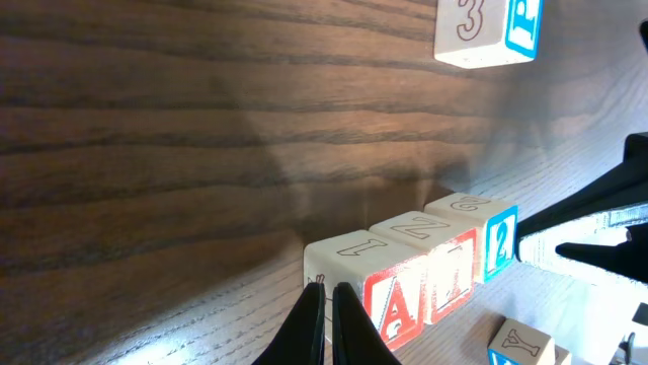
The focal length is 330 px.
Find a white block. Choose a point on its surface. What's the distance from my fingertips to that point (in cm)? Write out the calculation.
Where the fingertips would meet: at (323, 299), depth ≈ 9.5 cm
White block: at (441, 237), depth ≈ 12.0 cm
Ahead = object depth − fingertip depth = 12.0 − 9.5 = 2.5 cm
Right of the fingertips ≈ 4.3 cm
Down from the fingertips ≈ -1.4 cm
Straight-line distance = √(ahead² + right² + down²) = √(2.5² + 4.3² + (-1.4)²) = 5.2 cm
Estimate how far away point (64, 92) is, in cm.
6.9
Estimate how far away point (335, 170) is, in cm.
11.9
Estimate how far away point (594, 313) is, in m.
0.432
